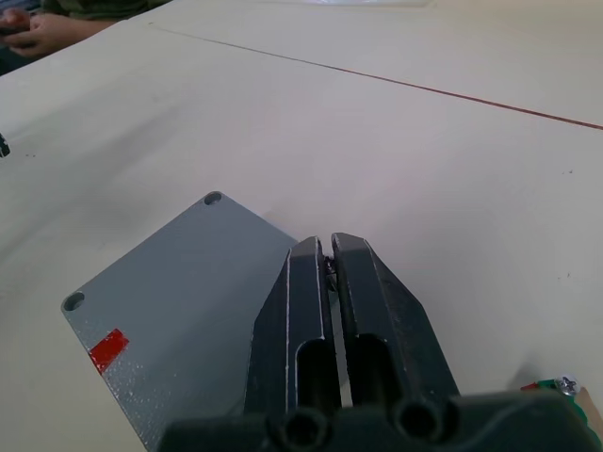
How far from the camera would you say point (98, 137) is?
299mm

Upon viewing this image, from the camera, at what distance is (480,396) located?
5.2 cm

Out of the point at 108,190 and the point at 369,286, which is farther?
the point at 108,190

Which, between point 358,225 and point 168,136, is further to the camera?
point 168,136

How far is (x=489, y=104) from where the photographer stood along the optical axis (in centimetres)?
25.6

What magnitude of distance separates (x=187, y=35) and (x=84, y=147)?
0.231 m

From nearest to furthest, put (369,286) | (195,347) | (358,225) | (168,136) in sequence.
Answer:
(369,286), (195,347), (358,225), (168,136)

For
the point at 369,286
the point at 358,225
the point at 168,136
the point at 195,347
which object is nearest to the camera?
the point at 369,286

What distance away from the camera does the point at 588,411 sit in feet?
0.391

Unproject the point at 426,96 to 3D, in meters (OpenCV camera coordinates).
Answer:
(0.091, -0.094, 0.271)

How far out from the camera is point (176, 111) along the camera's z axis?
1.019ft

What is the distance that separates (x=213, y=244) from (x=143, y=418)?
0.058m

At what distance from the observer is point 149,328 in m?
0.109

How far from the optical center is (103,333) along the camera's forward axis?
110mm

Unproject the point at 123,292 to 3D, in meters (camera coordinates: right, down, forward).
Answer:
(-0.059, 0.023, 0.120)

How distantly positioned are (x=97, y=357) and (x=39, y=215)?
17.9 cm

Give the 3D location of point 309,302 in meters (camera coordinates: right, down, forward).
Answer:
(0.001, 0.016, 0.073)

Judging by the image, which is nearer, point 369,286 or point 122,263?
point 369,286

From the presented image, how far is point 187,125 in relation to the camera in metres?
0.292

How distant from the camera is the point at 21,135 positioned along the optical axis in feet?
1.039

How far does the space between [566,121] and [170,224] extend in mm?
249

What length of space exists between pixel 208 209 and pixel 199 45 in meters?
0.341
